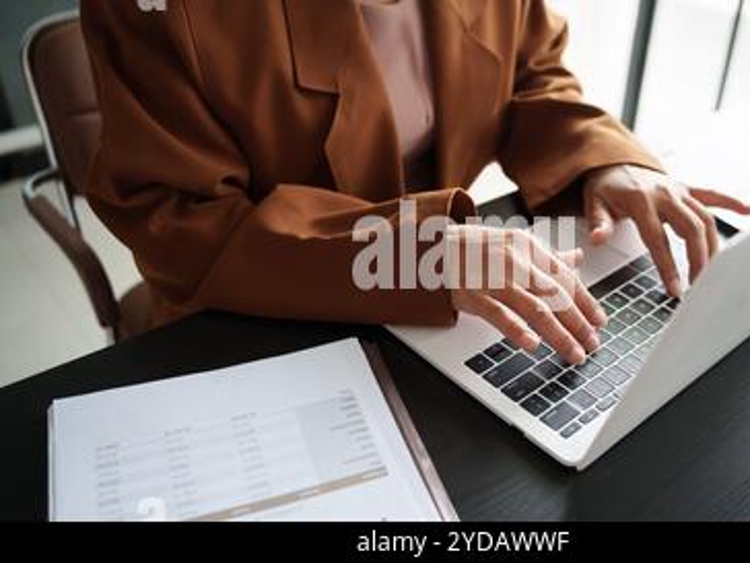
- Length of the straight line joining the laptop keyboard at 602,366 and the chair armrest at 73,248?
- 3 ft.
